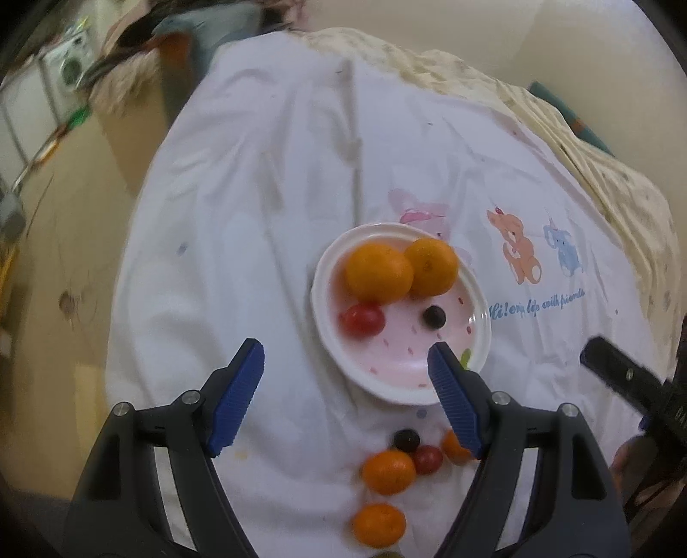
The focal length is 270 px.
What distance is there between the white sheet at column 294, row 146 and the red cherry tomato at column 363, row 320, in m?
~0.253 metres
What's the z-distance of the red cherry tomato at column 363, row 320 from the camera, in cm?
~23.0 centimetres
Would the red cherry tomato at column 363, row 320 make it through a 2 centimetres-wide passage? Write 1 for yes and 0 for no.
0
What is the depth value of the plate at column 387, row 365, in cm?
~23.5 centimetres
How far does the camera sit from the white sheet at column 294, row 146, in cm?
~32.8 centimetres
